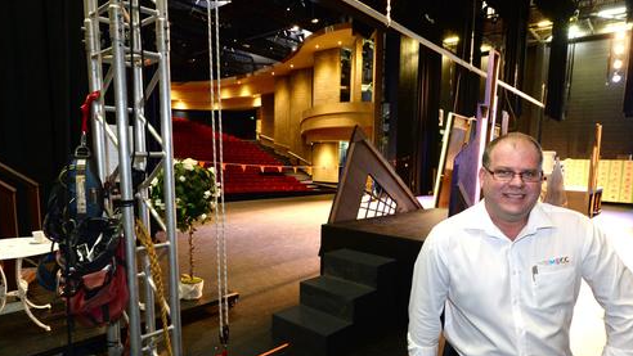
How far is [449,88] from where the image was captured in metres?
14.2

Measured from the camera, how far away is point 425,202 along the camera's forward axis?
9.65 m

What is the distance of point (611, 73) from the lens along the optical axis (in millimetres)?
7331

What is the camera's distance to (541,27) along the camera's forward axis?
11628 millimetres

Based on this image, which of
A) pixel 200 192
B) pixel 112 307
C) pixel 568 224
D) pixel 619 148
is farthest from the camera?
pixel 619 148

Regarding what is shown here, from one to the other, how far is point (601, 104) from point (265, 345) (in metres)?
13.8

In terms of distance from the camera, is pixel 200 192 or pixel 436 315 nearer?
pixel 436 315

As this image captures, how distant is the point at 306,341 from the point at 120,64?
200 centimetres

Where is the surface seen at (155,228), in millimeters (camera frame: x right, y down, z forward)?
(-1989, 632, 4587)

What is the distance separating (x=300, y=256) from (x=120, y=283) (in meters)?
3.58

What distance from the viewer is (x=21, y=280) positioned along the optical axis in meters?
2.81

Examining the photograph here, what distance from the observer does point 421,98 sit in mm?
10834

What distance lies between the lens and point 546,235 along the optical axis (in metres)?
1.22

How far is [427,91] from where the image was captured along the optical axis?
1089 centimetres

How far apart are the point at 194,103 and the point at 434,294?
2376 cm

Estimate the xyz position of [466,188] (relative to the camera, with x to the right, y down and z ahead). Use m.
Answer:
(1.49, 0.10, 3.43)

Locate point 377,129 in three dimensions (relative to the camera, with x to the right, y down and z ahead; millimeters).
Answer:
(1999, -1557, 11404)

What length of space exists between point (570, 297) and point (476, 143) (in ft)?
7.80

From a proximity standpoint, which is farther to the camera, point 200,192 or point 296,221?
point 296,221

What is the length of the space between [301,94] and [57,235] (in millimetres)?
16250

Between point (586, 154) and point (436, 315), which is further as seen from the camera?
point (586, 154)

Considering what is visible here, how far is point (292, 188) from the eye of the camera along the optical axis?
13.6 metres

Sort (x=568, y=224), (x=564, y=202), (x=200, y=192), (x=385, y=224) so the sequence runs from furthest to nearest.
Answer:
(x=564, y=202) → (x=385, y=224) → (x=200, y=192) → (x=568, y=224)
